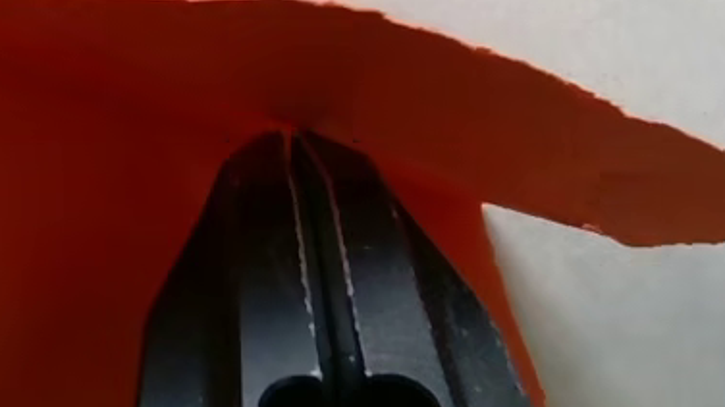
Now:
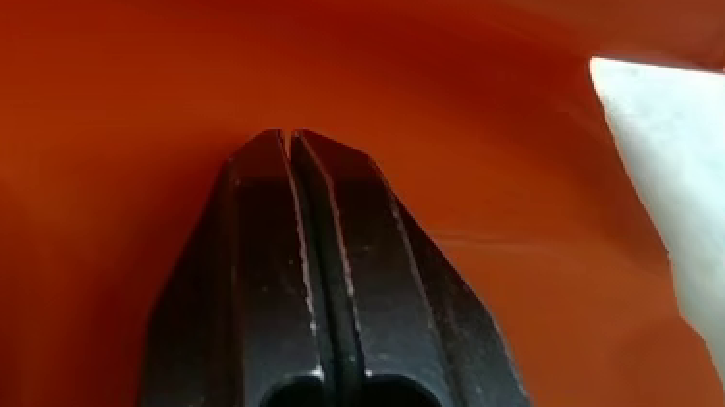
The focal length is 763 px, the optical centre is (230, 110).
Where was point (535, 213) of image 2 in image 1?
hidden
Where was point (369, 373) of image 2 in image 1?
on the gripper
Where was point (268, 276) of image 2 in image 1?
on the gripper
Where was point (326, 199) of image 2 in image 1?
on the gripper
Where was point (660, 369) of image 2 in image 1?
out of view
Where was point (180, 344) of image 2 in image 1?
on the gripper
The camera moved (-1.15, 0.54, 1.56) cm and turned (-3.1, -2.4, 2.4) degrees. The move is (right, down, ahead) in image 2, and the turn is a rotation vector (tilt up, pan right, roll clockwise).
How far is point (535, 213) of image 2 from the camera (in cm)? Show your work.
In image 1: hidden, so can't triangulate
Depth by eye ≈ 11.1 cm
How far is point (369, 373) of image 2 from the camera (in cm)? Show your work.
In image 1: it moves with the camera, so can't triangulate
Depth by eye ≈ 5.7 cm
